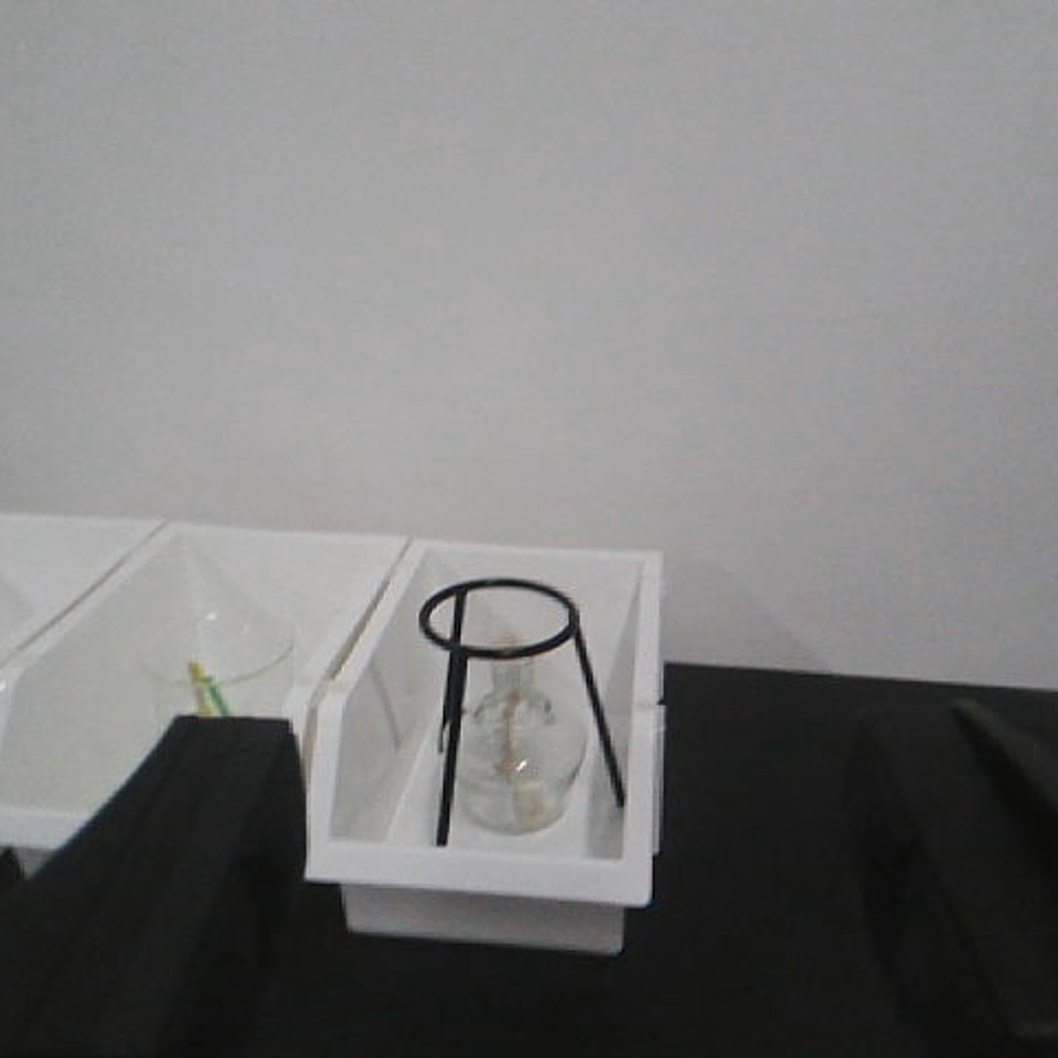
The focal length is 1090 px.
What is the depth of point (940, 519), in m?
0.698
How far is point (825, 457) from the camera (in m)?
0.691
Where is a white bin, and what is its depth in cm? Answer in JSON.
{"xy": [554, 887], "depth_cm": 47.1}
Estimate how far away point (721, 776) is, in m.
0.638
